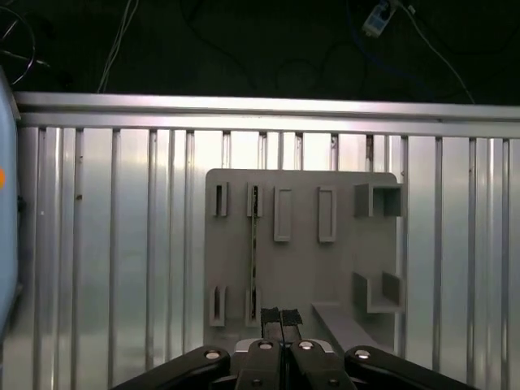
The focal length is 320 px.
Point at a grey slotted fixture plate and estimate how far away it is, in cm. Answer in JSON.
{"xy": [326, 257], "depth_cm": 34.6}
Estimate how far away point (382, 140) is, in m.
0.358
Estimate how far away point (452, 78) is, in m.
1.212
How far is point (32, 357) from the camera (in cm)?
34.0
